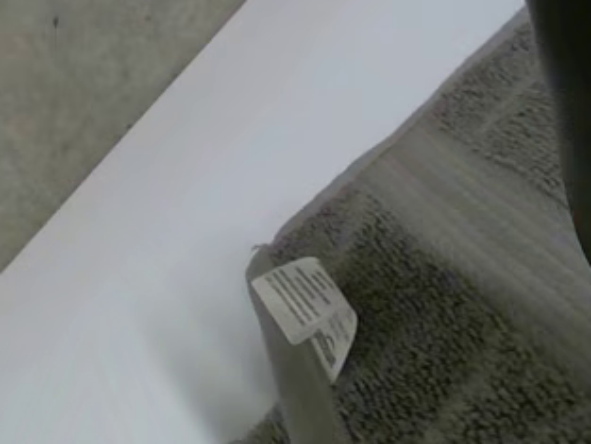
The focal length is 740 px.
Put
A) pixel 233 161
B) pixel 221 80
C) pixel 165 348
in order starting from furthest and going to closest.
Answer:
pixel 221 80 → pixel 233 161 → pixel 165 348

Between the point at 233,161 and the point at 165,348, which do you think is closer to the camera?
the point at 165,348

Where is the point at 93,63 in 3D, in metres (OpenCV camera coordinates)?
(-0.159, -0.125, 0.565)

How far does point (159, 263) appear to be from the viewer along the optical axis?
0.421m

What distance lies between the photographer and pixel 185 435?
31.1 cm

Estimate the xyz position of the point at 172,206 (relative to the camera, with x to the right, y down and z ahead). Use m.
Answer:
(-0.077, -0.009, 0.457)

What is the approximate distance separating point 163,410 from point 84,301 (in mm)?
142

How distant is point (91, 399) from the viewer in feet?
1.220

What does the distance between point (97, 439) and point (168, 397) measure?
4.5 cm

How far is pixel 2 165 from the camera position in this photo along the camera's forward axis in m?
0.554

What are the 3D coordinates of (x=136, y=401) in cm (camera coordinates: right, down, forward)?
(-7.5, 8.5, 34.9)

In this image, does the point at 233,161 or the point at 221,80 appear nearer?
the point at 233,161

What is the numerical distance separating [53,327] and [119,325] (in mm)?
73

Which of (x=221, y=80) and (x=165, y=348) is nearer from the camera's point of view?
(x=165, y=348)

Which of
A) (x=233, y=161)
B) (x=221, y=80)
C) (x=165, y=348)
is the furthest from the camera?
(x=221, y=80)

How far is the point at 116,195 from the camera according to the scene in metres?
0.523

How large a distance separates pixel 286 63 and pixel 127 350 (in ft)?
0.711

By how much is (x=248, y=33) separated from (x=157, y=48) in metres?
0.080

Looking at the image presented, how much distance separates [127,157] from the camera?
0.555 meters

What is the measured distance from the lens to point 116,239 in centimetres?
47.6

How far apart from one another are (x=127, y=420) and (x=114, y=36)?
1.092 ft

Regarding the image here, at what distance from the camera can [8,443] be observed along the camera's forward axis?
397 mm

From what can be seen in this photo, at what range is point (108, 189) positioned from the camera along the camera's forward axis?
21.19 inches
